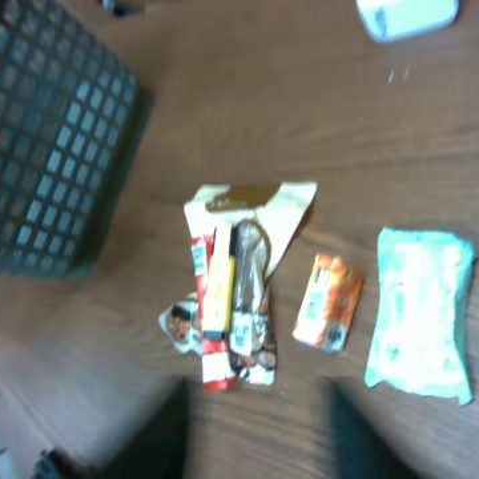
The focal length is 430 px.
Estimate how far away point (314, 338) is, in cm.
35.1
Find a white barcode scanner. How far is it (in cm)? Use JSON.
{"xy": [395, 19], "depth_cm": 42.8}
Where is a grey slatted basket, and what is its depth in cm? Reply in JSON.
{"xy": [11, 206], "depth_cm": 54.7}
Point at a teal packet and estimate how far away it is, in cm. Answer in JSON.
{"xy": [425, 258], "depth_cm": 33.7}
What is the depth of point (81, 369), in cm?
60.8
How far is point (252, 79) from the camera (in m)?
0.578
